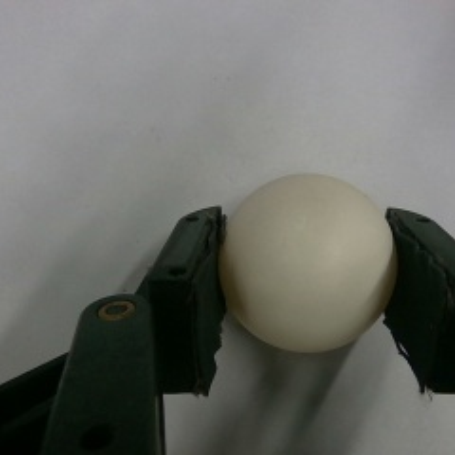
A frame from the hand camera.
<question>To grasp the small white ball, what opening width is needed in centimeters? Round it. Digits only.</question>
<answer>3</answer>
<question>How far does the camera sit from the small white ball in centimeters? Round it. Digits only.</question>
<answer>7</answer>
